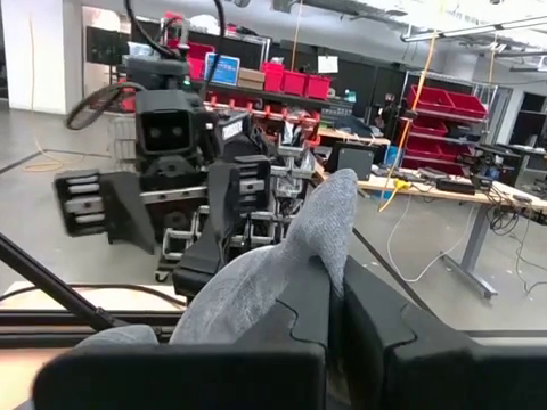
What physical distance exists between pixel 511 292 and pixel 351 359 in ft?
11.005

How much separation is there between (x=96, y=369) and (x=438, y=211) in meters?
4.948

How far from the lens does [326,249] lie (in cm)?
10.3

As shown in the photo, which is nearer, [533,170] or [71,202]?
[71,202]

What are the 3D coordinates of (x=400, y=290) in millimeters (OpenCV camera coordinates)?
(920, 622, 2612)

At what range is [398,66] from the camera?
191.62 inches

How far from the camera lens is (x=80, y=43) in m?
5.220

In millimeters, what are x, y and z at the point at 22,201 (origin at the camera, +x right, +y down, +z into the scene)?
(-2090, -33, 3160)

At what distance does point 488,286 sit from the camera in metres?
2.705

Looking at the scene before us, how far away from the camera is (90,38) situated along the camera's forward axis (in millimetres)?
5167

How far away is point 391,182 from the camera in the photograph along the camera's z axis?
7.746ft

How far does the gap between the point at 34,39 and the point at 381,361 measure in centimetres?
641.2

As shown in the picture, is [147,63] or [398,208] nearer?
[147,63]

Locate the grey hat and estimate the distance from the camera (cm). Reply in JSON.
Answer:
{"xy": [327, 232], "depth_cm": 10.5}

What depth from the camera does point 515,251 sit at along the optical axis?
360.1 cm

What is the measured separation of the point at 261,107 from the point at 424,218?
2.804 m

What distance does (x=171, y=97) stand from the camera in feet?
1.079

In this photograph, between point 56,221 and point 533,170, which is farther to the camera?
point 533,170
